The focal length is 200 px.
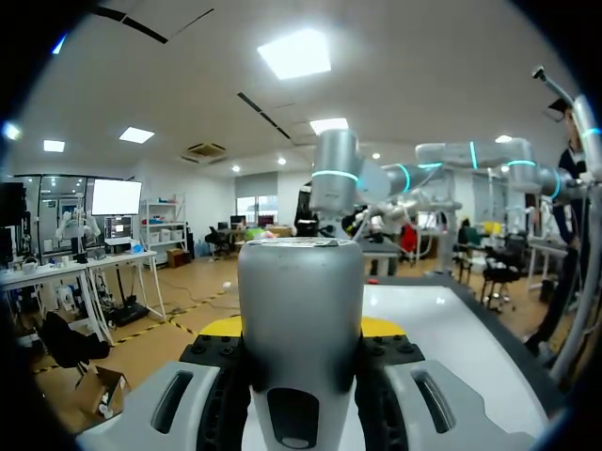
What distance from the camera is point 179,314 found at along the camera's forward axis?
176.7 centimetres

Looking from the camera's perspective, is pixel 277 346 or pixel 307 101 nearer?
pixel 277 346

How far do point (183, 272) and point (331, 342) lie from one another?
4.099m

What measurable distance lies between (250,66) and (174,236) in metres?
4.048

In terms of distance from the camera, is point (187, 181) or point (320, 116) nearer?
point (320, 116)

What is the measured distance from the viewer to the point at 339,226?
1.303 ft

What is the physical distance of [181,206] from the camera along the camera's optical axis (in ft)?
14.185

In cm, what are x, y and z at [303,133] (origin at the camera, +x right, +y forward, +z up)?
(-4.4, 341.4, 184.7)

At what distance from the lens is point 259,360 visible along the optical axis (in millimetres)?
67

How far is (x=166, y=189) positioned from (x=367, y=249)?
4671 millimetres

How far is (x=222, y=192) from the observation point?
5.454 meters

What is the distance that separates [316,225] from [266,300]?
33.3 cm

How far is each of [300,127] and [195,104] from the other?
1828mm

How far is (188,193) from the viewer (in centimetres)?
450.3

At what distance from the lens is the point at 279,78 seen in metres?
1.656

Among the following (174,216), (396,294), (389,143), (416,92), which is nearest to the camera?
(396,294)

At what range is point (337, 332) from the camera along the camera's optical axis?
0.067 metres

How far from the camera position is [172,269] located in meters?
3.493

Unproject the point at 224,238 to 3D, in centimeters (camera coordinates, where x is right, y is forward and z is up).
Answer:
(-204.0, 471.5, -14.5)

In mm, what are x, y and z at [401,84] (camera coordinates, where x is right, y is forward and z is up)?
(1157, 1709, 1803)

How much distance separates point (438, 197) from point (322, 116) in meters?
2.110

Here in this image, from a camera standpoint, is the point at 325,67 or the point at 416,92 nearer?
the point at 325,67

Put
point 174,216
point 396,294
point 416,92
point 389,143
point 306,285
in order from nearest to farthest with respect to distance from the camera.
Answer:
point 306,285 → point 396,294 → point 416,92 → point 389,143 → point 174,216
